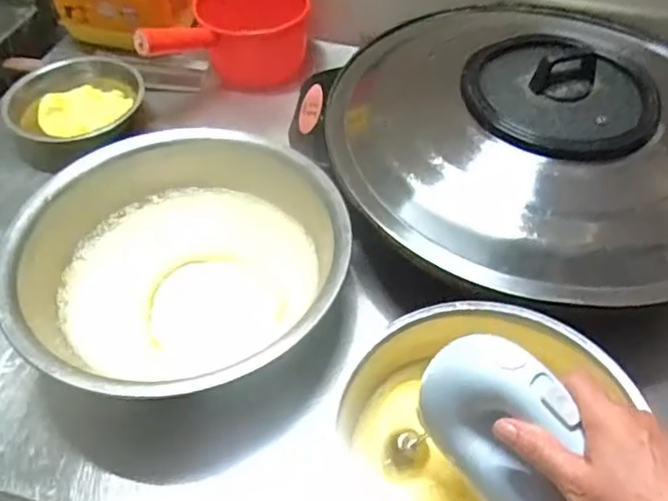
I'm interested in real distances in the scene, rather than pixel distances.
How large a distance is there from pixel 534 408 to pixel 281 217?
438 millimetres

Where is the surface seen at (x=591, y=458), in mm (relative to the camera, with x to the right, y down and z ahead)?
(151, 122, 343)

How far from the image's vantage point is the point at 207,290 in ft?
2.25

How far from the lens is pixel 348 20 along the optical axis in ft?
3.44

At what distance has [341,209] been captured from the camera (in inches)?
25.57

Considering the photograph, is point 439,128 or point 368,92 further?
point 368,92

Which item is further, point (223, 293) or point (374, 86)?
point (374, 86)

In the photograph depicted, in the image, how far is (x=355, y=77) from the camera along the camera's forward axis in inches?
30.48

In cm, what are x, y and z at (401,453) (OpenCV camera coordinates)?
(6.1, 18.2, 53.6)

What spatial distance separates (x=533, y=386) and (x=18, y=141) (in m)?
0.78

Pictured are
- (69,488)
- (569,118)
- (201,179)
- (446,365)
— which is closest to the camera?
(446,365)

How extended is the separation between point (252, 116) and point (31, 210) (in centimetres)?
34.6

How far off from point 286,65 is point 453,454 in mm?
739

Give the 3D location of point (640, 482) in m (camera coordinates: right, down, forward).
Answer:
(0.169, 0.128, 0.321)

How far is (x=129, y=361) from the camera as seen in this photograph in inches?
24.56

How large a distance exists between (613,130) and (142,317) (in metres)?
0.55

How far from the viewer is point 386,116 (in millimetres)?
710

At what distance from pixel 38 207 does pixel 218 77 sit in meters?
0.42

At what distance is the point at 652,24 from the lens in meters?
0.85

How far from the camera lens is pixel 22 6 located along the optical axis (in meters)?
1.13

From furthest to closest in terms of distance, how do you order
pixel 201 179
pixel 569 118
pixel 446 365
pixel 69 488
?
pixel 201 179 → pixel 569 118 → pixel 69 488 → pixel 446 365

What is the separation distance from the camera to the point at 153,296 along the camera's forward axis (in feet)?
2.24

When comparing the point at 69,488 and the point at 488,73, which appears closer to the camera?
the point at 69,488
